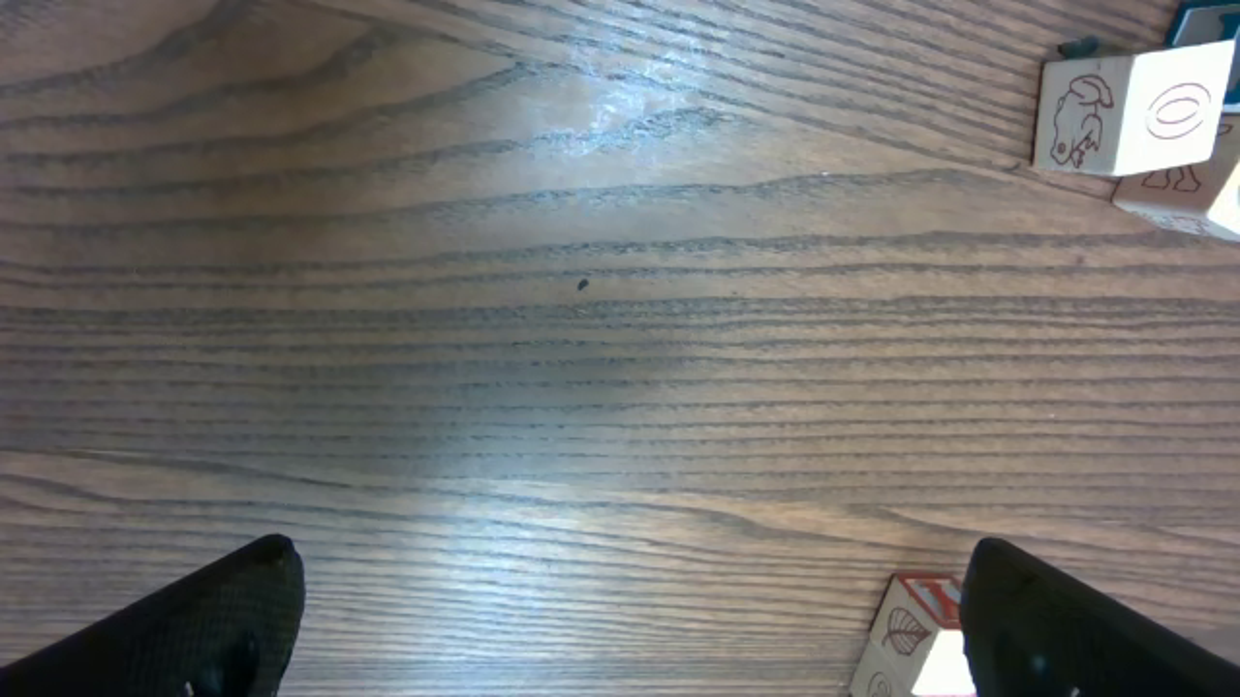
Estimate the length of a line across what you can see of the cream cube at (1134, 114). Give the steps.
True size ≈ 3.0 cm
Edge pixels: (1127, 57), (1142, 170)
Size in the image = √((1142 - 1127)² + (170 - 57)²) = 114 px
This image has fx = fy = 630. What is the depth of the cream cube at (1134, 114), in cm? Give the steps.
Distance from the camera = focal length · true size / size in the image = 630 · 3.0 / 114 = 16.6 cm
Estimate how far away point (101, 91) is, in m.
0.140
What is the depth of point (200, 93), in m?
0.144
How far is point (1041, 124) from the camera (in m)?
0.186
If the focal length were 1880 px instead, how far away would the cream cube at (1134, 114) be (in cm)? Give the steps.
Distance from the camera = focal length · true size / size in the image = 1880 · 3.0 / 114 = 49.5 cm
